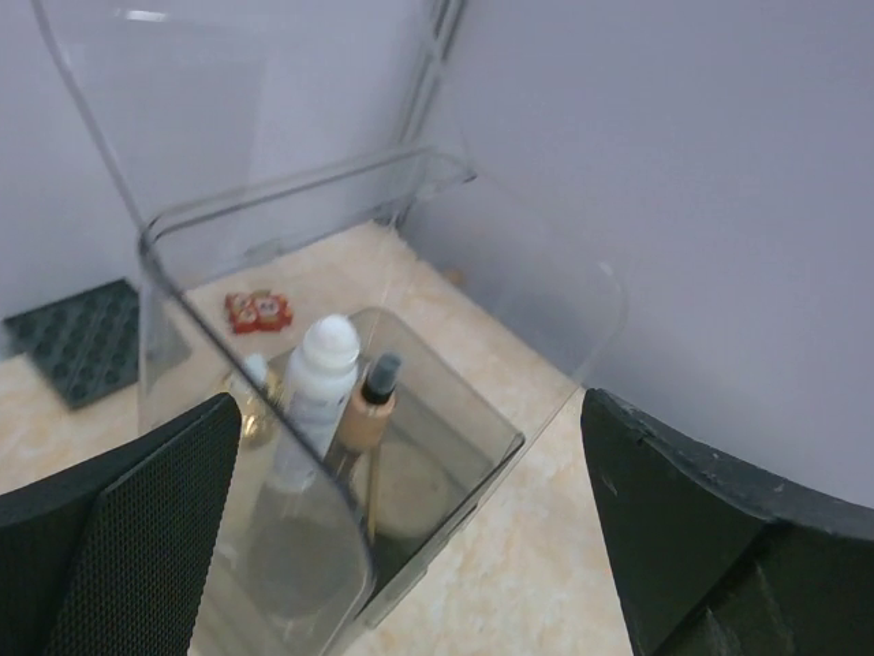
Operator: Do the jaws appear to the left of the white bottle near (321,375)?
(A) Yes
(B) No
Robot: B
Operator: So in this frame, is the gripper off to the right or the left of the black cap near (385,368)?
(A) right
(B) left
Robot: A
